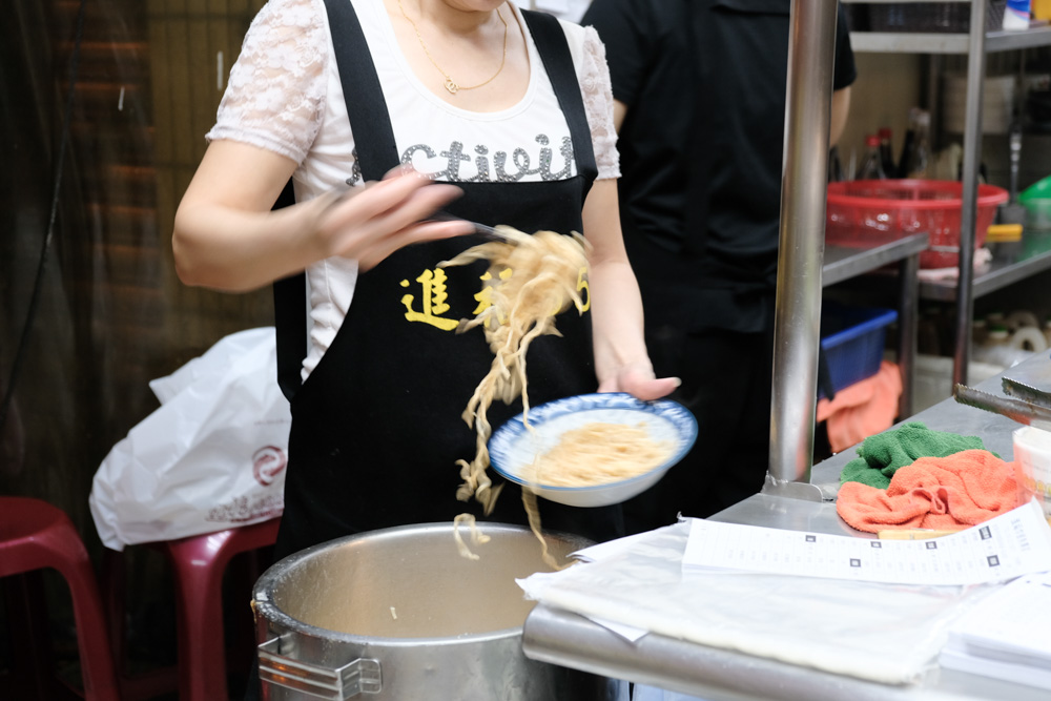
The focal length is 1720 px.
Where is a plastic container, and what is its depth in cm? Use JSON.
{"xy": [907, 213], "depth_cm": 331.7}
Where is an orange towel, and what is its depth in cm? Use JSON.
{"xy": [932, 494], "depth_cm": 165.2}
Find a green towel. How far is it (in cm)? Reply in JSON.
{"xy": [901, 453], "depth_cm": 176.8}
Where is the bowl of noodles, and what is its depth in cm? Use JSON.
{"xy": [592, 447], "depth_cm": 178.9}
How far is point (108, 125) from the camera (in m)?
2.707
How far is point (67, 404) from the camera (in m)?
2.815
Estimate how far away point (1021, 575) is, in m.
1.489
